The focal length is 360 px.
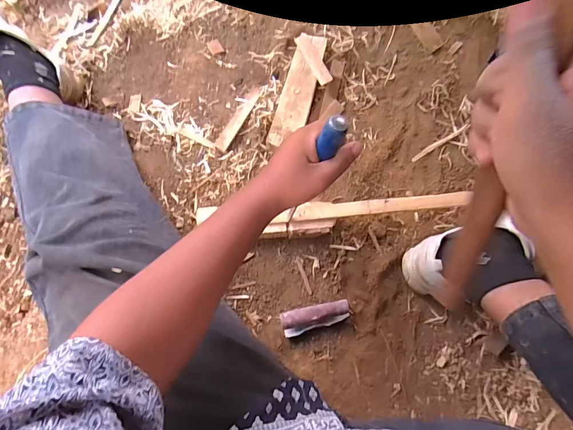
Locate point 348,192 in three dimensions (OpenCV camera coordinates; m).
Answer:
(0.106, -0.039, 0.620)

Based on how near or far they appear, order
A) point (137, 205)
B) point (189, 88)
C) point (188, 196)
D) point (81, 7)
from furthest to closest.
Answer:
1. point (81, 7)
2. point (189, 88)
3. point (188, 196)
4. point (137, 205)

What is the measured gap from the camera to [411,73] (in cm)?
69.1

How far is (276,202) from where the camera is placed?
39.2cm

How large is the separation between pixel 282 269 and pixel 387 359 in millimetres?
208

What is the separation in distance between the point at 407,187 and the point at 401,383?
315 mm

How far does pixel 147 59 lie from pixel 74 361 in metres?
0.739

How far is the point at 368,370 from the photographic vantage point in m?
0.542

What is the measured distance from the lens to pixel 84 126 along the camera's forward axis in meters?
0.619

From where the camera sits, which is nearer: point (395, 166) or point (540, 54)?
point (540, 54)

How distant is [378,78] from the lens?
0.690 meters

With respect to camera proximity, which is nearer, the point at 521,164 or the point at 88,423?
the point at 521,164

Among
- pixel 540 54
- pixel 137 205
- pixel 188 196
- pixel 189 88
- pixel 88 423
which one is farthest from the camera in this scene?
pixel 189 88

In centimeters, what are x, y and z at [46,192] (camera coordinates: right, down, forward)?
(-31.8, -2.9, 48.2)

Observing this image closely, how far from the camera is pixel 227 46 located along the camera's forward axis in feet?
2.448

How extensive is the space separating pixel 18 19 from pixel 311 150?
1.157m

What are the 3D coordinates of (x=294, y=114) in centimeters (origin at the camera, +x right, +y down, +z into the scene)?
(1.5, -17.7, 64.1)

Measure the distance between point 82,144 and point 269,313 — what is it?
387 mm

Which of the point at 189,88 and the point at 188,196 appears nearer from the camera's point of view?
the point at 188,196

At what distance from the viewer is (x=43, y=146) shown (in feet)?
1.764

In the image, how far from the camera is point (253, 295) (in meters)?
0.565

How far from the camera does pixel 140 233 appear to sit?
1.518ft

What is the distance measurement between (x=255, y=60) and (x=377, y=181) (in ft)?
1.122
